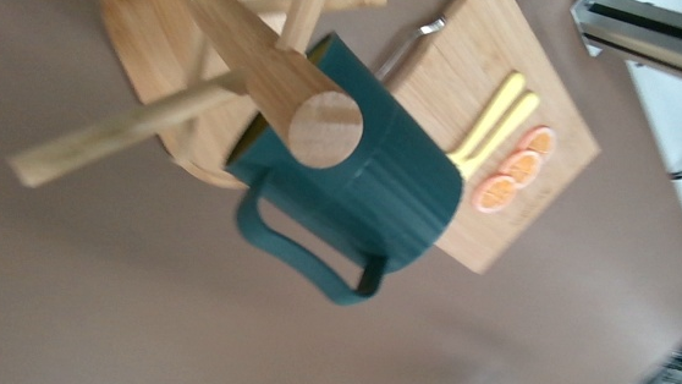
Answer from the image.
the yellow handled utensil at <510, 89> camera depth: 20.1 in.
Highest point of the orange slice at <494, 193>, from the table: 0.9 in.
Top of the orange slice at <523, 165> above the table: 0.9 in.
